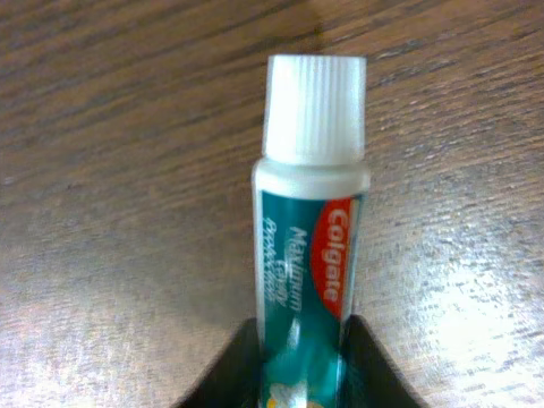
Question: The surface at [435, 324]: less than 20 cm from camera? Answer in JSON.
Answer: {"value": true}

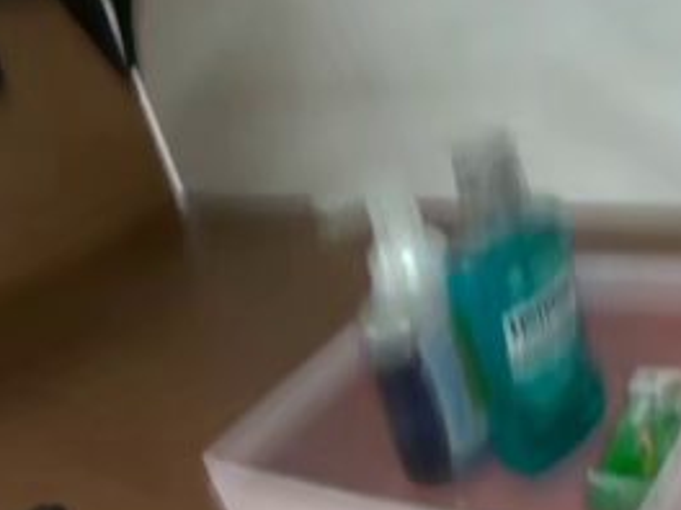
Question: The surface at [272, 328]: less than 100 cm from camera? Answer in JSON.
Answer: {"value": true}

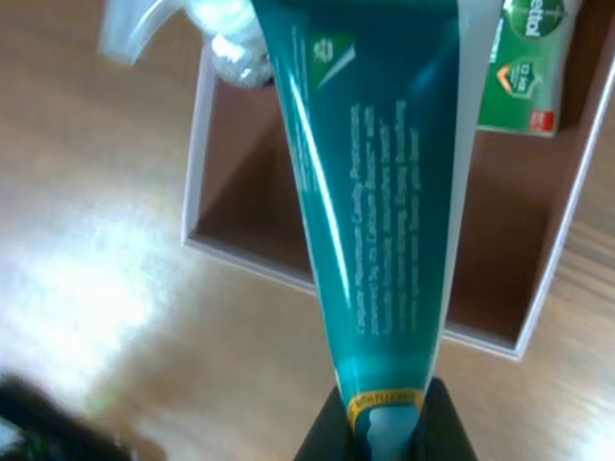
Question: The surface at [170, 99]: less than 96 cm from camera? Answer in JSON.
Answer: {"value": true}

